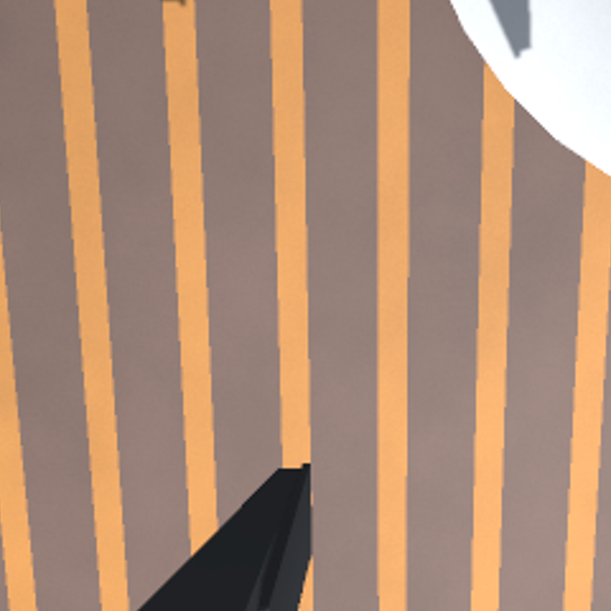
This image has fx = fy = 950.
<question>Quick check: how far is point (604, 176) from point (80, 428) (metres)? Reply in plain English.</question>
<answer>Measured in 3D, the distance from point (604, 176) to point (80, 428) is 0.149 m.</answer>
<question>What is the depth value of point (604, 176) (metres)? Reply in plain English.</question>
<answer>The distance from the camera to point (604, 176) is 0.221 m.</answer>
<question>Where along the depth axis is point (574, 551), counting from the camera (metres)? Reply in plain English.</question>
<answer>In camera coordinates, point (574, 551) has a depth of 0.260 m.</answer>
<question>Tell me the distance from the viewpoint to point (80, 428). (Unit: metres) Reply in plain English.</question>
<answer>The range from the camera to point (80, 428) is 0.264 m.</answer>
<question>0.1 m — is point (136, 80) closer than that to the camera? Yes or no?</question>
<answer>no</answer>
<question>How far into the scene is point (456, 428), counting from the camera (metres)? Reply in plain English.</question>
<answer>The distance from the camera to point (456, 428) is 0.251 m.</answer>
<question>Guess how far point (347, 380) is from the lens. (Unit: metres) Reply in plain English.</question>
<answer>Point (347, 380) appears at a camera distance of 0.249 m.</answer>
